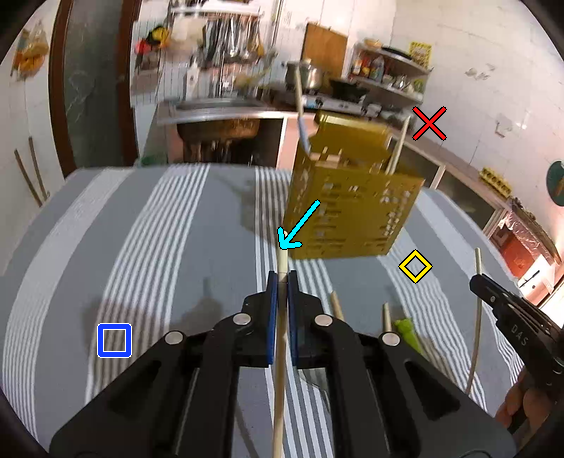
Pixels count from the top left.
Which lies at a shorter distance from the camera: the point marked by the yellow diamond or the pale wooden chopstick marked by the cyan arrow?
pale wooden chopstick marked by the cyan arrow
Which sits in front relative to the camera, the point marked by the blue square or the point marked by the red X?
point marked by the blue square
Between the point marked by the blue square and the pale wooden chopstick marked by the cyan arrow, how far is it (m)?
0.194
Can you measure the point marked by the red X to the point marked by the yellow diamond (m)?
1.983
